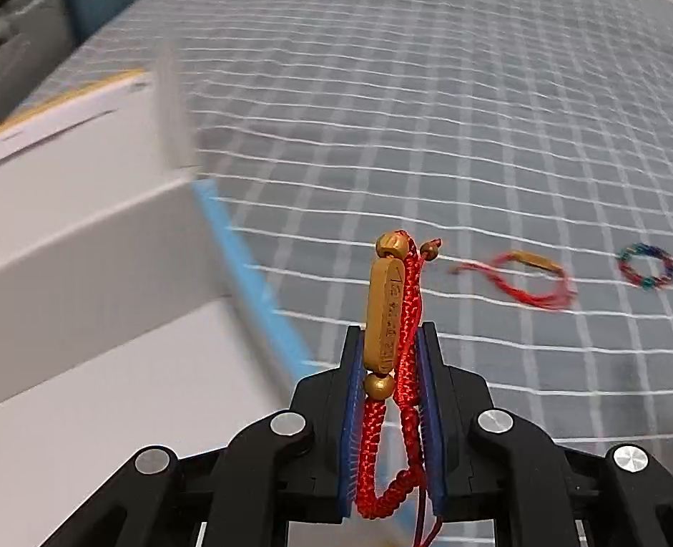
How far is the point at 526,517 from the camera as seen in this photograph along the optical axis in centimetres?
5.2

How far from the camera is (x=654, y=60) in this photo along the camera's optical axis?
2.072ft

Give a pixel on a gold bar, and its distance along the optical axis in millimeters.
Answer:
(393, 318), 106 millimeters

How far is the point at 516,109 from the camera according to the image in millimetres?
507

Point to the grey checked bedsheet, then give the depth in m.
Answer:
(464,89), 0.536 m

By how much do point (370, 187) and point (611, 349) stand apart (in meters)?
0.260

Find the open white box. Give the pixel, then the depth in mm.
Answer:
(35, 340), 249 mm

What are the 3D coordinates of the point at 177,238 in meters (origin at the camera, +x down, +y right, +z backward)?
(-0.020, -0.100, -0.261)

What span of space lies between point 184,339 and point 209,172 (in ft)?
0.642

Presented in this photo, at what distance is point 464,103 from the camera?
512mm

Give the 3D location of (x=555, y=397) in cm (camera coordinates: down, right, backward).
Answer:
(9.1, 15.1, -27.4)

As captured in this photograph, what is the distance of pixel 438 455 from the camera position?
72 millimetres

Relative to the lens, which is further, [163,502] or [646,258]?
[646,258]

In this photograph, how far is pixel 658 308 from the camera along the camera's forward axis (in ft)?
1.016

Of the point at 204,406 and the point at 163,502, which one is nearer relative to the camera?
the point at 163,502

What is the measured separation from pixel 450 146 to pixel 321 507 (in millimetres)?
442

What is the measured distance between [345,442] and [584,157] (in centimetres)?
49.8

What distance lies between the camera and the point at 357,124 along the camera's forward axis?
0.479 m

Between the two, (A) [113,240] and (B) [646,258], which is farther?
(B) [646,258]

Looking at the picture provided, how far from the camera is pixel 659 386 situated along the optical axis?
0.872 feet

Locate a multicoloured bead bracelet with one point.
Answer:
(648,266)
